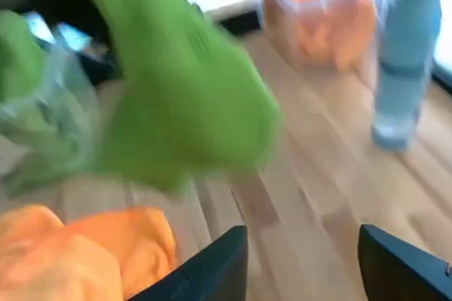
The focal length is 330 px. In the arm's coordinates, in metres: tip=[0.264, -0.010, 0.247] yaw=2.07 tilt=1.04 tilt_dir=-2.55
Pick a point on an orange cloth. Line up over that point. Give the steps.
Orange cloth: pixel (42, 264)
Going straight down, the gripper lands: below the picture
Gap right in the picture ≈ -0.324 m
Gap up in the picture ≈ 0.113 m
Picture right, in the arm's axes = (cos(yaw), sin(yaw)) = (cos(2.07), sin(2.07)) = (-0.479, 0.878)
Picture up, in the arm's axes = (-sin(yaw), cos(yaw)) = (-0.878, -0.479)
Move = gap right × picture right + gap up × picture up = -0.324 × (-0.479, 0.878) + 0.113 × (-0.878, -0.479) = (0.056, -0.339) m
New position = tip + move = (0.264, -0.010) + (0.056, -0.339) = (0.320, -0.349) m
Length of the move = √(0.056² + (-0.339)²) = 0.344 m
Already lined up (within 0.02 m)? 0.344 ≥ 0.02, so no
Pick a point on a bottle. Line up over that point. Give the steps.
Bottle: pixel (412, 27)
Going straight down, the gripper lands: below the picture
Gap right in the picture ≈ 0.110 m
Gap up in the picture ≈ 0.268 m
Picture right, in the arm's axes = (cos(yaw), sin(yaw)) = (cos(2.07), sin(2.07)) = (-0.479, 0.878)
Picture up, in the arm's axes = (-sin(yaw), cos(yaw)) = (-0.878, -0.479)
Move = gap right × picture right + gap up × picture up = 0.110 × (-0.479, 0.878) + 0.268 × (-0.878, -0.479) = (-0.288, -0.032) m
New position = tip + move = (0.264, -0.010) + (-0.288, -0.032) = (-0.024, -0.042) m
Length of the move = √((-0.288)² + (-0.032)²) = 0.290 m
Already lined up (within 0.02 m)? 0.290 ≥ 0.02, so no
